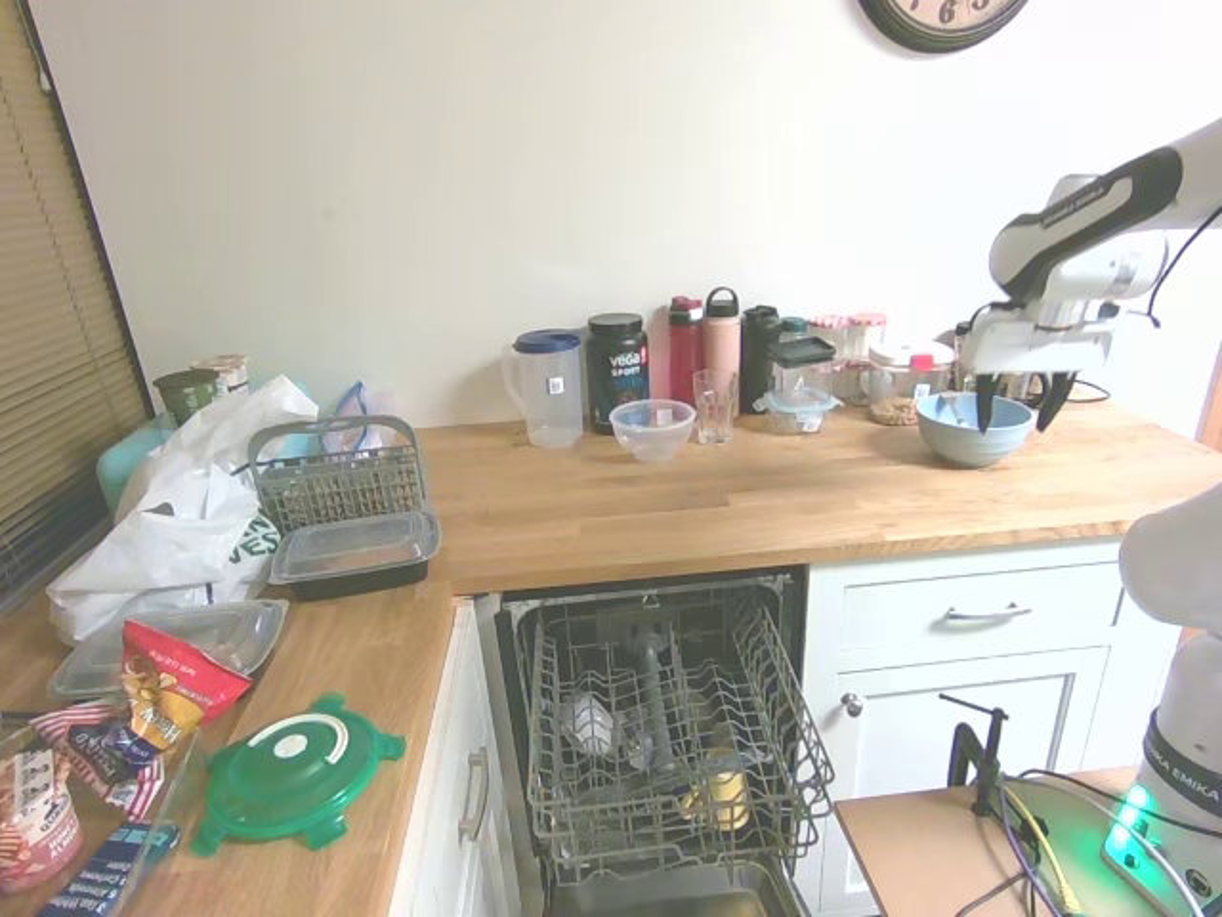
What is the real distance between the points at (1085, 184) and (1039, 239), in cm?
14.4
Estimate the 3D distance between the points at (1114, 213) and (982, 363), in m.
0.31
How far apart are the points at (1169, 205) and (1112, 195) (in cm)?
5.5
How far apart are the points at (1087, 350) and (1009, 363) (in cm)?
10.5
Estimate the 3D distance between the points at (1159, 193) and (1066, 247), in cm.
10.7
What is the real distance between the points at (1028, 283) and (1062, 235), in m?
0.07
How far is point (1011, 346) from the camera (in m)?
0.99
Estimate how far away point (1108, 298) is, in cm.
85.9
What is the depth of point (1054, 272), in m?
0.82
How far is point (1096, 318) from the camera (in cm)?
96.5
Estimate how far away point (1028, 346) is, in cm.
99.7
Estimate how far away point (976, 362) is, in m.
1.00
